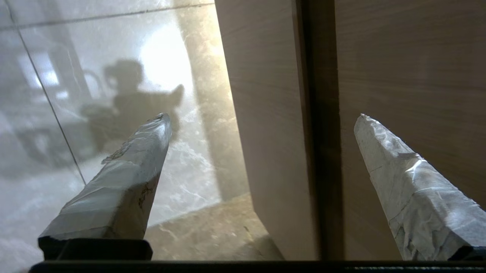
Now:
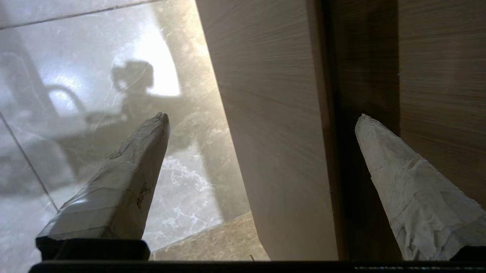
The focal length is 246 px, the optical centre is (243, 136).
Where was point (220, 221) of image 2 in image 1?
[219, 200]
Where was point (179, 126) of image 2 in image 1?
[190, 114]
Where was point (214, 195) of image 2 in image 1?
[216, 177]
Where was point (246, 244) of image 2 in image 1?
[241, 218]
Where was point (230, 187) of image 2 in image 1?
[230, 170]
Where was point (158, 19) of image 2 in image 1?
[180, 22]
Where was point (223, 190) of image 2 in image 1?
[224, 173]
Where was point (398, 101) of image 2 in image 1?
[338, 83]
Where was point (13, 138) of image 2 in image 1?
[53, 114]
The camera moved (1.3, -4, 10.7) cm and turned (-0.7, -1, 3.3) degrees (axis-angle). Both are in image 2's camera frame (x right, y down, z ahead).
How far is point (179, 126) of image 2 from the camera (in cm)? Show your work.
Match in image 1: (190, 114)
Lens distortion: small
Corrected for the turn = (190, 114) rotated by (0.7, 1, -3.3) degrees = (193, 114)
Parallax in x = 193 - 179 = 14 px
Pixels from centre = 193 - 243 = -50 px
Depth = (focal length * move right - pixels from centre * move ahead) / parallax = (246 * 1.3 - (-50) * 10.7) / 14 = (319.8 - (-535)) / 14 = 854.8 / 14 = 61.1 cm
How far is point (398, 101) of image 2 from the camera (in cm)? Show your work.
Match in image 1: (338, 83)
Lens distortion: small
Corrected for the turn = (338, 83) rotated by (0.7, 1, -3.3) degrees = (340, 74)
Parallax in x = 340 - 398 = -58 px
Pixels from centre = 340 - 243 = 97 px
Depth = (focal length * move right - pixels from centre * move ahead) / parallax = (246 * 1.3 - 97 * 10.7) / (-58) = (319.8 - 1037.9) / (-58) = -718.1 / (-58) = 12.4 cm
